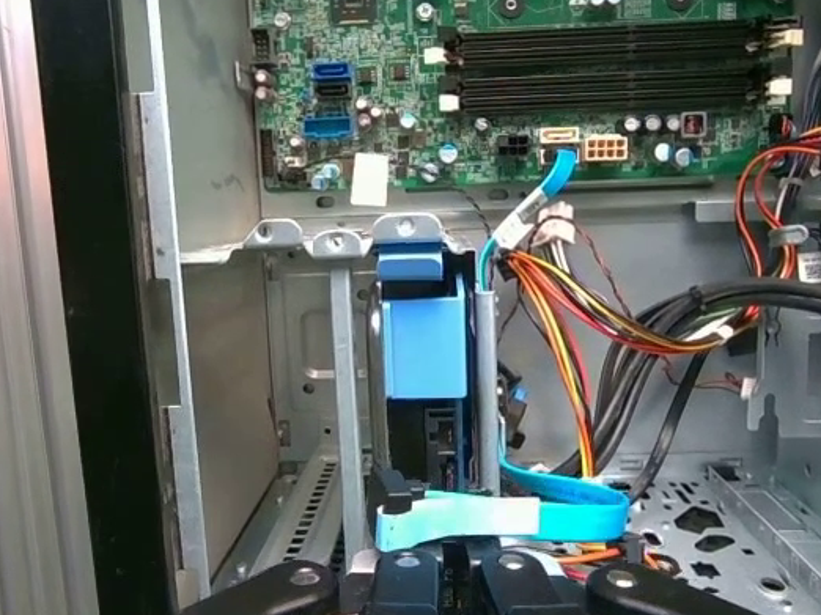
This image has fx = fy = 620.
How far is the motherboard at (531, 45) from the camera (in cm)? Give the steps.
Physical size ≈ 23.9 cm
Opposite edges: (254, 45), (793, 45)
Apparent size = 793 - 254 = 539 px
Distance = focal length × physical size / apparent size = 620 × 23.9 / 539 = 27.5 cm
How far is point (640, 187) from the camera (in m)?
0.301
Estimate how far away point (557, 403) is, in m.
0.322
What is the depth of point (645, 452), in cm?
31.7
